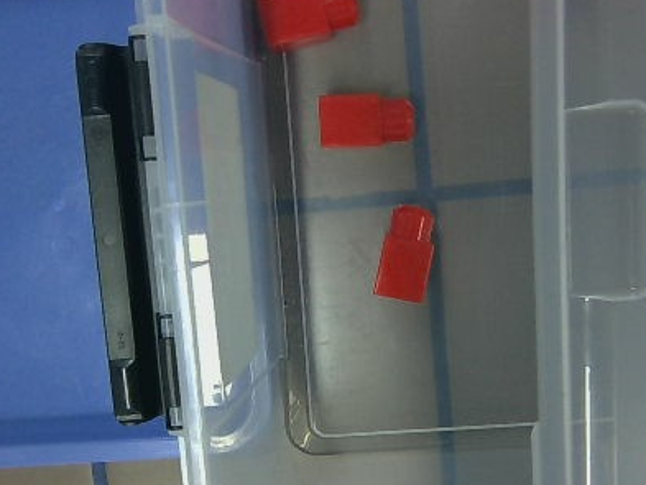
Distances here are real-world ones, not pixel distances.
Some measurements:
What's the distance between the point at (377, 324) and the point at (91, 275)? Around 19.1 centimetres, point to point.
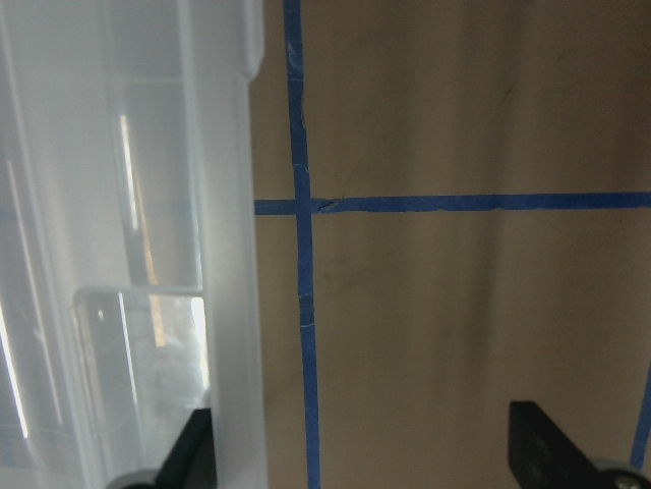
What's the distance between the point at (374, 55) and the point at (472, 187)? Around 9.8 centimetres, point to point.
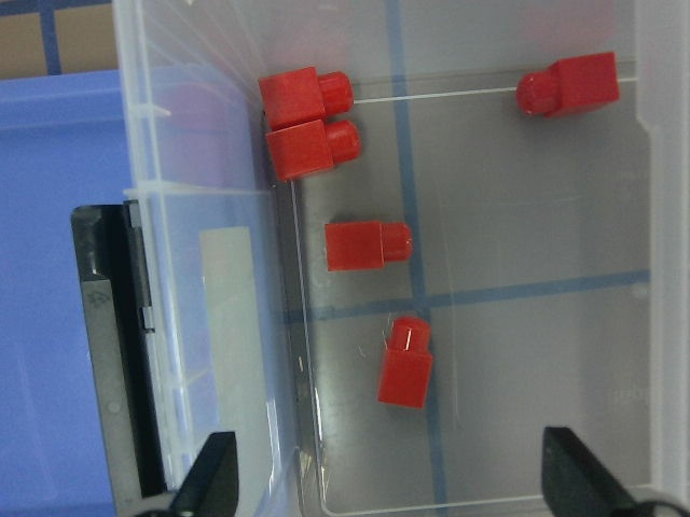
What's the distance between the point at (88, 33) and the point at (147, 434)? Around 28.2 centimetres, point to point.
